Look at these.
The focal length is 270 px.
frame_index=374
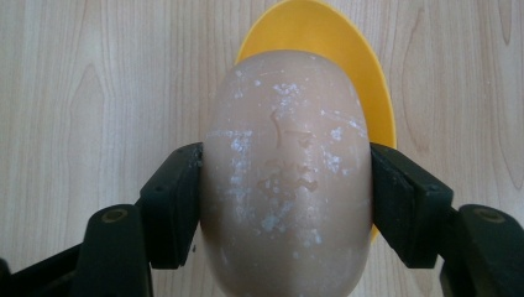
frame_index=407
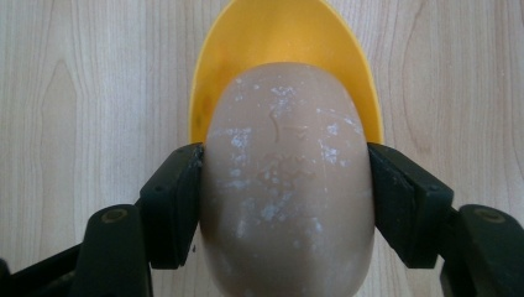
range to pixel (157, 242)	2.7 inches
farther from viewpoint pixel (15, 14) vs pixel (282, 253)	Pixel (15, 14)
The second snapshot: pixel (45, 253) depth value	6.5 inches
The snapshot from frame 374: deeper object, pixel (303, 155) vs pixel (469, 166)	Pixel (469, 166)
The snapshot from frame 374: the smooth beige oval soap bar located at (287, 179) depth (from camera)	2.7 inches
